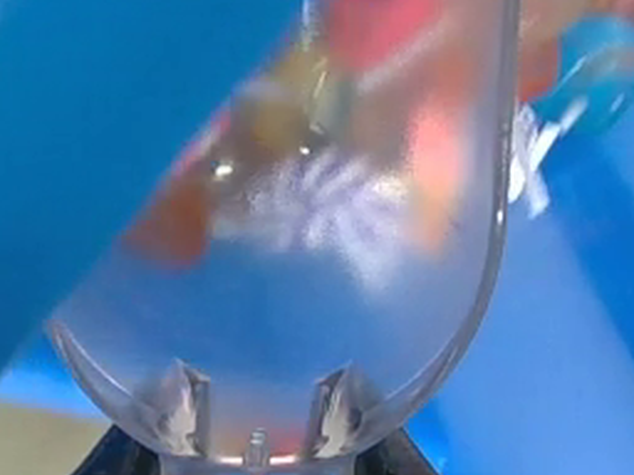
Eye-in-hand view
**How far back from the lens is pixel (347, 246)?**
approximately 4.5 in

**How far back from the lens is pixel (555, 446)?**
approximately 7.6 in

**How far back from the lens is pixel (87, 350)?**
approximately 4.5 in

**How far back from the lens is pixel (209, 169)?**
approximately 4.5 in

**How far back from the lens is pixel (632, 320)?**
approximately 7.3 in

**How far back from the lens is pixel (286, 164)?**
approximately 4.5 in

